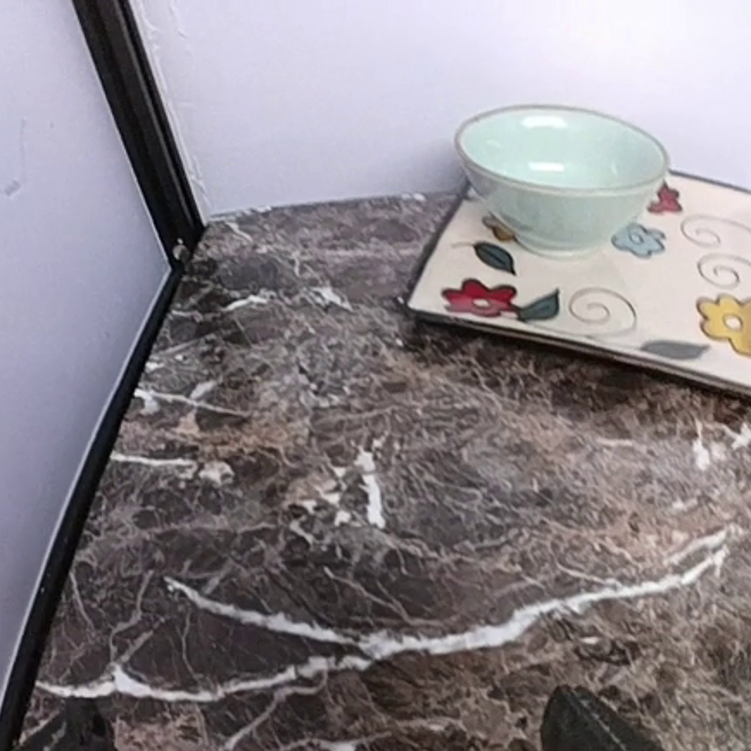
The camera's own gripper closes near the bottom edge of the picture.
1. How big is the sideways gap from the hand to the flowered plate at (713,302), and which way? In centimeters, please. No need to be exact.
right 21 centimeters
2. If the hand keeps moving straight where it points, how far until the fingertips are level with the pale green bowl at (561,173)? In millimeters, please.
~285 millimeters
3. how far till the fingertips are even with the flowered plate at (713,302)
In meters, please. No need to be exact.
~0.21 meters
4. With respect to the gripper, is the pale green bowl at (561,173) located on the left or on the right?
right
